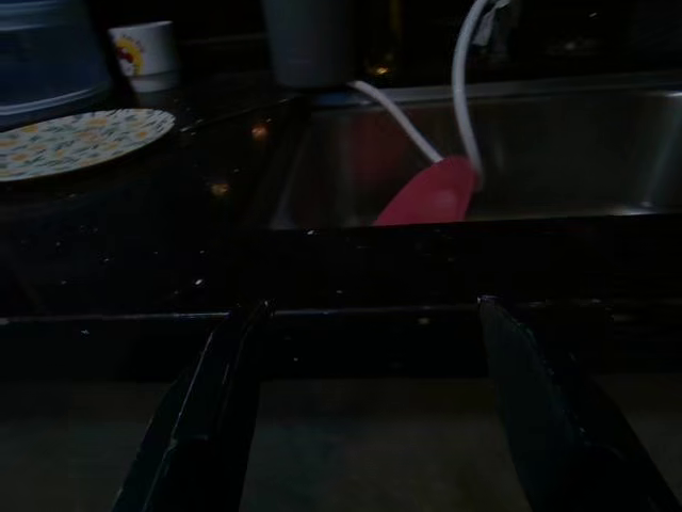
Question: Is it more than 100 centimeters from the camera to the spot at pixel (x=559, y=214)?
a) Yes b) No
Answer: b)

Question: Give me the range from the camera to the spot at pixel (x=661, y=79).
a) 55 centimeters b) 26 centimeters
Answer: a)

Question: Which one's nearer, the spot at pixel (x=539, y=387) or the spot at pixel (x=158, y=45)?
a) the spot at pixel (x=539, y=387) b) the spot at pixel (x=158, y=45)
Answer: a)

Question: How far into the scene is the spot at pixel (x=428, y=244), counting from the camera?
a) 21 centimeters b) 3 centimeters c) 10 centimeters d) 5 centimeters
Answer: a)

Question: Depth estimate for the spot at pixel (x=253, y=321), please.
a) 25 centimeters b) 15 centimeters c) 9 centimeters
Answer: c)

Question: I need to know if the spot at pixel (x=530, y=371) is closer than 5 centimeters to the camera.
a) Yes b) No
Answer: b)

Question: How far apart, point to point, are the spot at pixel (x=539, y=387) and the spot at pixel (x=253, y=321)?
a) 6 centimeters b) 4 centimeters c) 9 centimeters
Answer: a)

